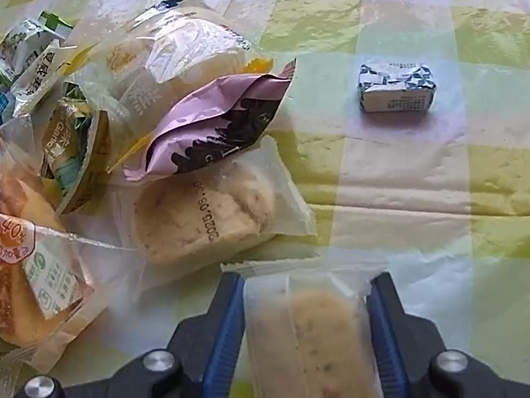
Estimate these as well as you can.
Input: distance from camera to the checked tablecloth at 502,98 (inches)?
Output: 7.5 inches
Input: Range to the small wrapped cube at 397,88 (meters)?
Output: 0.182 meters
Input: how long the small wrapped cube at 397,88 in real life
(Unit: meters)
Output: 0.036 meters
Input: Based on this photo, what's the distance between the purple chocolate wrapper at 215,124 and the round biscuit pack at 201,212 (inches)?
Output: 1.4 inches
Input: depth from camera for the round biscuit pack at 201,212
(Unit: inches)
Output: 6.1 inches
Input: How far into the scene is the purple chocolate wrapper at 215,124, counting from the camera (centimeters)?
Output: 16.2 centimeters
